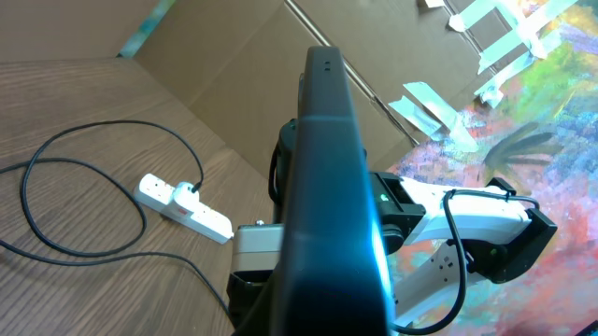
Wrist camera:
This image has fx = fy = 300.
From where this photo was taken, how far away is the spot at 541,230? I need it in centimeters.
Maybe 37.6 centimetres.

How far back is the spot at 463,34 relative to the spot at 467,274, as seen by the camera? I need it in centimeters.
41.8 centimetres more distance.

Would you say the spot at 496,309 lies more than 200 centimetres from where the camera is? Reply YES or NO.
NO

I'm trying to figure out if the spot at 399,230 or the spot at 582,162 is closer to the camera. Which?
The closer one is the spot at 399,230.

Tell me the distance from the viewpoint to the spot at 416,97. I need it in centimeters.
Maybe 93.1 centimetres.

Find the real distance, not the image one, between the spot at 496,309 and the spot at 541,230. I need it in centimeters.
113.5 centimetres or so.

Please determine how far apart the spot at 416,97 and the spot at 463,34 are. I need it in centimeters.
Approximately 21.2 centimetres.

